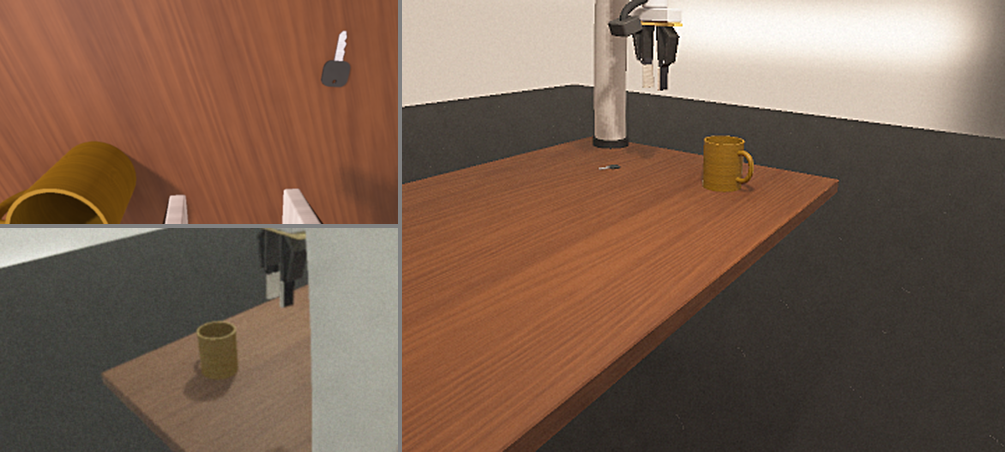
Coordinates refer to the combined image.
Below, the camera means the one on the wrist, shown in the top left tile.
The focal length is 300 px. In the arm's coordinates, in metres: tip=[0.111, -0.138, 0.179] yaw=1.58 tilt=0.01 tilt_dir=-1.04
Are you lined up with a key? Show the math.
Key: at (336, 66)
Where the gripper would land: (216, 105)
Offset right in the picture ≈ 0.110 m
Offset up in the picture ≈ 0.030 m
Picture right, in the arm's axes = (cos(yaw), sin(yaw)) = (cos(1.58), sin(1.58)) = (-0.009, 1.000)
Picture up, in the arm's axes = (-sin(yaw), cos(yaw)) = (-1.000, -0.009)
Move = offset right × picture right + offset up × picture up = 0.110 × (-0.009, 1.000) + 0.030 × (-1.000, -0.009) = (-0.031, 0.110) m
Goal = tip + move = (0.111, -0.138) + (-0.031, 0.110) = (0.080, -0.028) m
Distance to move = √((-0.031)² + 0.110²) = 0.114 m
Lined up (within 0.02 m)? 0.114 ≥ 0.02, so no
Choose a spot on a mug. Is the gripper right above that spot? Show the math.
Mug: at (65, 219)
Where the gripper would land: (216, 105)
Offset right in the picture ≈ -0.149 m
Offset up in the picture ≈ -0.095 m
Picture right, in the arm's axes = (cos(yaw), sin(yaw)) = (cos(1.58), sin(1.58)) = (-0.009, 1.000)
Picture up, in the arm's axes = (-sin(yaw), cos(yaw)) = (-1.000, -0.009)
Move = offset right × picture right + offset up × picture up = -0.149 × (-0.009, 1.000) + (-0.095) × (-1.000, -0.009) = (0.096, -0.148) m
Goal = tip + move = (0.111, -0.138) + (0.096, -0.148) = (0.207, -0.286) m
Distance to move = √(0.096² + (-0.148)²) = 0.176 m
Lined up (within 0.02 m)? 0.176 ≥ 0.02, so no
